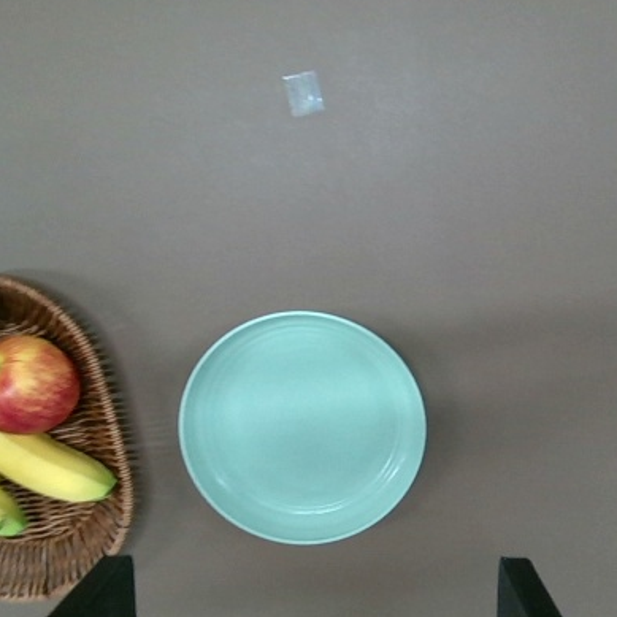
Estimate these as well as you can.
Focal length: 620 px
> When listing objects in order starting from the image's left edge, does the red-yellow apple come before or after the gripper?
before
> Which way does the red-yellow apple travel if it's shoved outward, away from the photo's middle, right or left?
left
